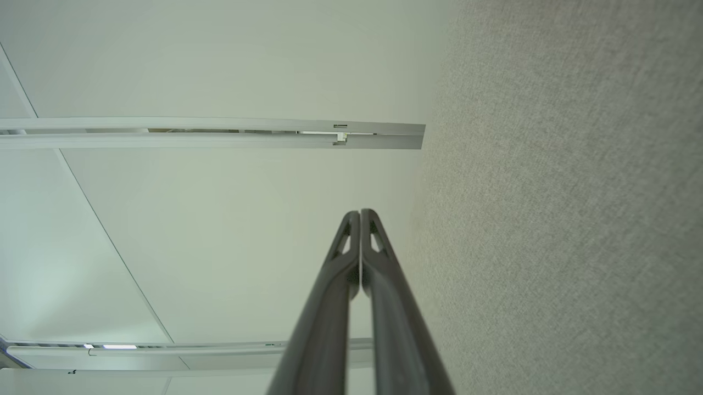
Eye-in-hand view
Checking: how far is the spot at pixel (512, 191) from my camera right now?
194 mm
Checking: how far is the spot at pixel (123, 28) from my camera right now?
543 mm
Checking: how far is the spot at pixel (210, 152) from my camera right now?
728 mm
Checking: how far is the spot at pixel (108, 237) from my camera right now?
872 mm
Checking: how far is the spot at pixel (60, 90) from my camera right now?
600 mm
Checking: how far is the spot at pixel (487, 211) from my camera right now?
222 mm
